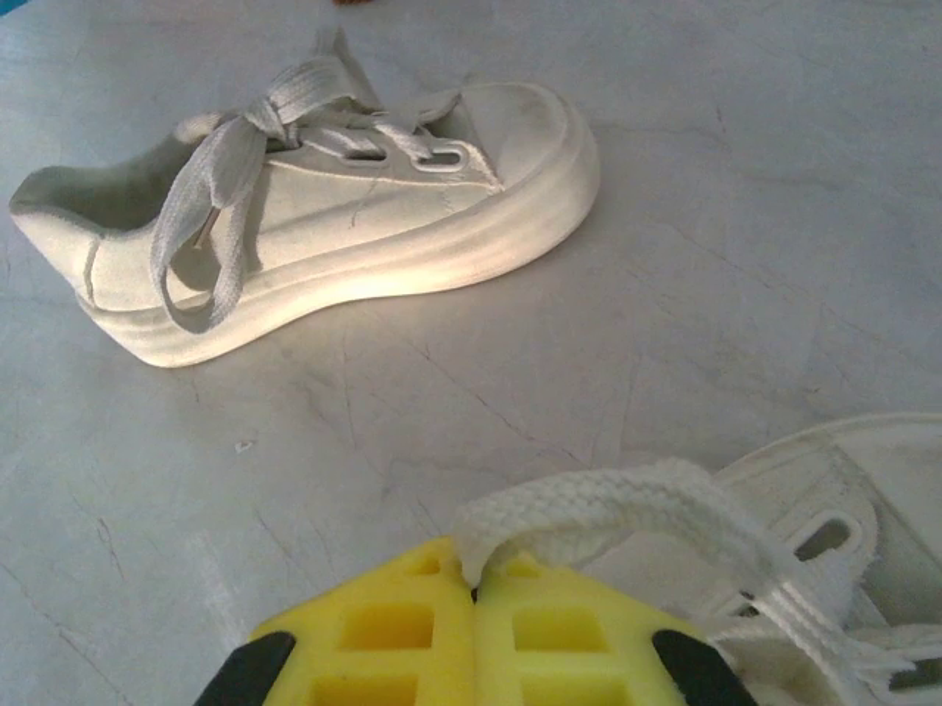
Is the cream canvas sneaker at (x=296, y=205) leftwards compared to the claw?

Yes.

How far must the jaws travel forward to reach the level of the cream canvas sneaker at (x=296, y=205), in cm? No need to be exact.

17

